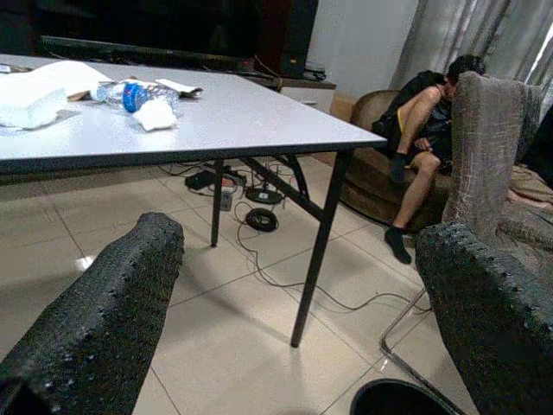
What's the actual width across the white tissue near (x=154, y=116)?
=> Roughly 5.0 centimeters.
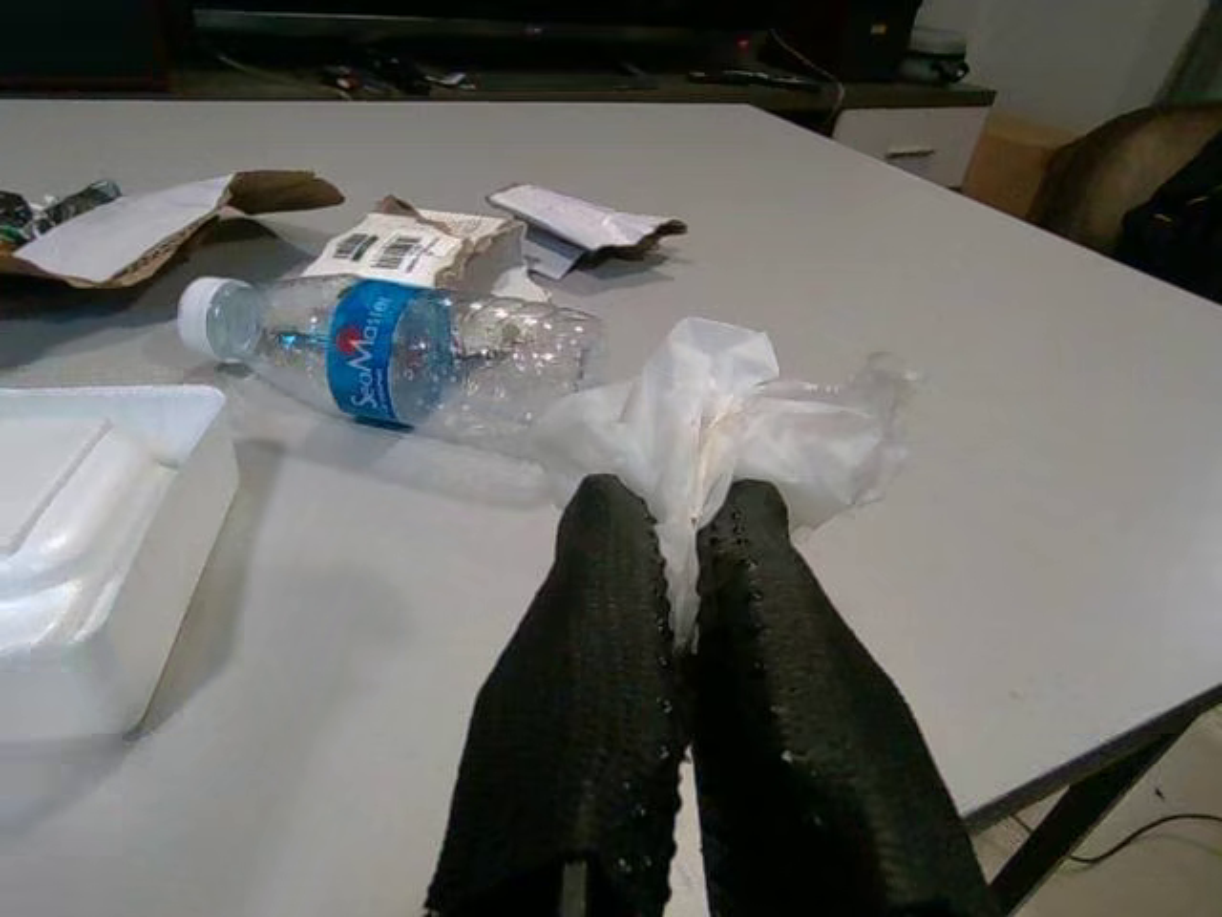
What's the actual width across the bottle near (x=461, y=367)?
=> Roughly 4.9 centimeters.
